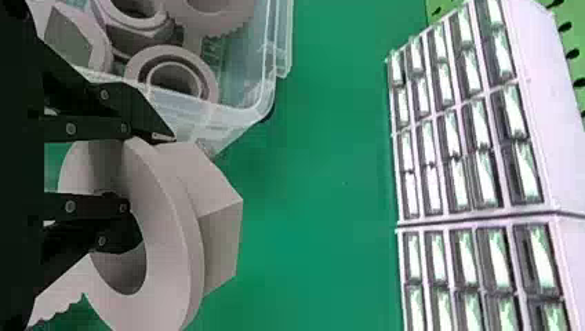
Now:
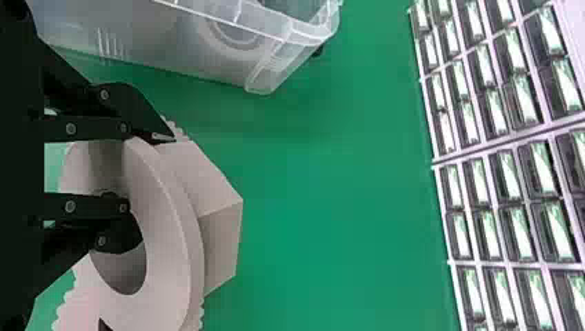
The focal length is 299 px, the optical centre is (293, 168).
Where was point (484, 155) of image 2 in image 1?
[445, 228]
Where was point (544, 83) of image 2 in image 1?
[506, 163]
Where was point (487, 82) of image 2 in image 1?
[453, 151]
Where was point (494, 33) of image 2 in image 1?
[463, 100]
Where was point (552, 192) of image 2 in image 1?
[506, 287]
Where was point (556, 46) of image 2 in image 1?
[519, 128]
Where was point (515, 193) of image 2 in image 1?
[471, 278]
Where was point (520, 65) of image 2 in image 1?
[484, 140]
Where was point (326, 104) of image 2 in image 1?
[280, 164]
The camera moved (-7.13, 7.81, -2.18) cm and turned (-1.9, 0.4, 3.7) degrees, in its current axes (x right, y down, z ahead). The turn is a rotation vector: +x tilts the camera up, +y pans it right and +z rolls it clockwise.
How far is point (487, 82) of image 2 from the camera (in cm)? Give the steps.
Same point in image 1: (453, 151)
Lens distortion: small
With the camera's turn undone = (453, 151) rotated by (1.9, -0.4, -3.7) degrees = (449, 131)
Shift in y = 131 - 82 = 49 px
Pixels from centre = 131 - 168 = -37 px
Depth = (focal length * move down - pixels from centre * move ahead) / shift = (299 * 7.81 - (-37) * (-2.18)) / 49 = (2335.19 - 80.66) / 49 = 2254.53 / 49 = 46.0 cm
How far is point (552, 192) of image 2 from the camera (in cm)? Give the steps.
Same point in image 1: (506, 287)
Lens distortion: small
With the camera's turn undone = (506, 287) rotated by (1.9, -0.4, -3.7) degrees = (507, 261)
Shift in y = 261 - 192 = 69 px
Pixels from centre = 261 - 168 = 93 px
Depth = (focal length * move down - pixels from centre * move ahead) / shift = (299 * 7.81 - 93 * (-2.18)) / 69 = (2335.19 - (-202.74)) / 69 = 2537.93 / 69 = 36.8 cm
